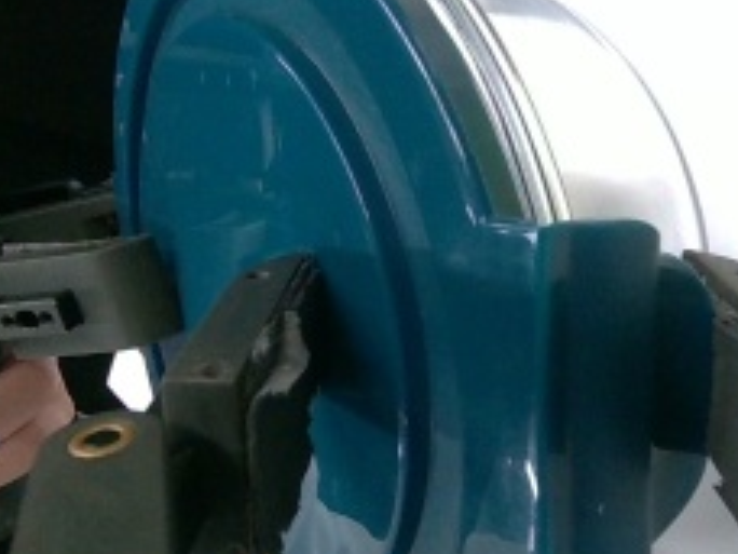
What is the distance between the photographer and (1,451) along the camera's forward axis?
22.1cm

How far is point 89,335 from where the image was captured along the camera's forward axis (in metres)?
0.160

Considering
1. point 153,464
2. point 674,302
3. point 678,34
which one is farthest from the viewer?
point 678,34

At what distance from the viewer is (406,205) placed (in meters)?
0.083

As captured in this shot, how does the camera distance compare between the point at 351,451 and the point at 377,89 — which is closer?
the point at 377,89

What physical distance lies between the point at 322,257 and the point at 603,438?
0.148 ft

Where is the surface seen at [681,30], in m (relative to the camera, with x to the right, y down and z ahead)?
(0.085, -0.067, 0.182)

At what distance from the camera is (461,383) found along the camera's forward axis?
0.264 feet

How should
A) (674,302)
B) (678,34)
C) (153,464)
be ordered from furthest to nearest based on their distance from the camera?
1. (678,34)
2. (674,302)
3. (153,464)

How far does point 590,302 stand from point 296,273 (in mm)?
41

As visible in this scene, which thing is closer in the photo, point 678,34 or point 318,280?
point 318,280

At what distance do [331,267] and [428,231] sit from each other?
21 millimetres

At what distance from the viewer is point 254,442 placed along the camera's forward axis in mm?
72

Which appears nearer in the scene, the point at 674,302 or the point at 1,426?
the point at 674,302

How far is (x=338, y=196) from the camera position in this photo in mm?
92

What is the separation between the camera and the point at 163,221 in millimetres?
175

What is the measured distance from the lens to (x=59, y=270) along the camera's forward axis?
0.154m

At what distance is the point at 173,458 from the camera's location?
0.070 m

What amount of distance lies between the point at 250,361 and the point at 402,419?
0.90 inches

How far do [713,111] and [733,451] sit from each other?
0.119m

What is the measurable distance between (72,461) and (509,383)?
0.042m

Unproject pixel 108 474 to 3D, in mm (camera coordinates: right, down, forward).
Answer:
(-22, 17, 63)

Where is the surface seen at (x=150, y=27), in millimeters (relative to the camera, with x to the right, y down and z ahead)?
(-45, -53, 152)
